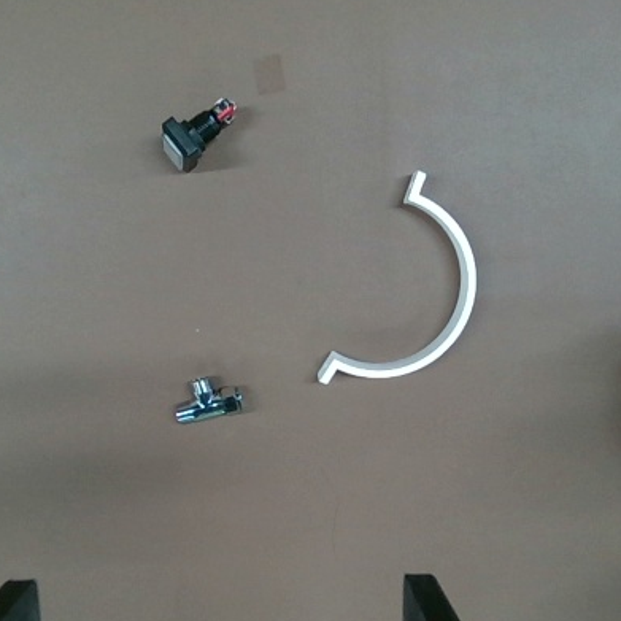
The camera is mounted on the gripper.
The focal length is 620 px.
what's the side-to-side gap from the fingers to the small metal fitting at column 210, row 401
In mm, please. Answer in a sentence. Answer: With respect to the gripper tips, the lateral displacement of the small metal fitting at column 210, row 401 is 37 mm to the left.
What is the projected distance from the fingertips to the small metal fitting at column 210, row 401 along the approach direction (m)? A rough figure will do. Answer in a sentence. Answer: The fingertips would draw even with the small metal fitting at column 210, row 401 after a forward move of 0.38 m.
